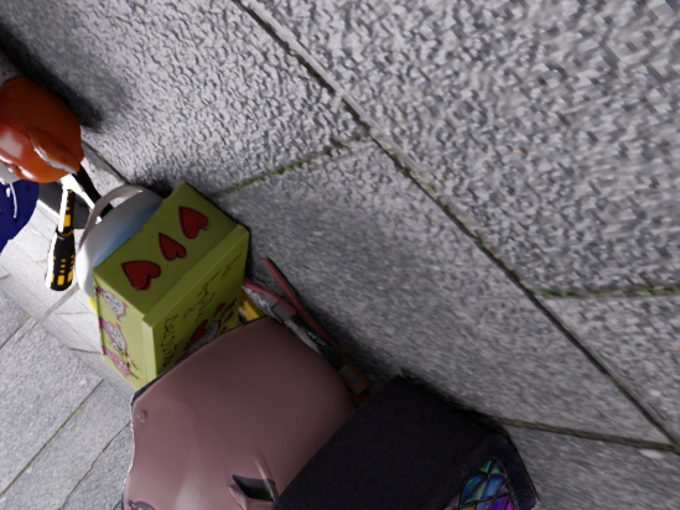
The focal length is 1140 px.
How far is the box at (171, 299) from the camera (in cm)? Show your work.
Opposite edges: (104, 356), (239, 223)
Actual size ~ 16.9 cm
Size in pixels = sqrt((239 - 104)**2 + (356 - 223)**2) = 190 px
Distance from the camera = focal length * actual size / size in pixels = 1140 * 16.9 / 190 = 101.4 cm
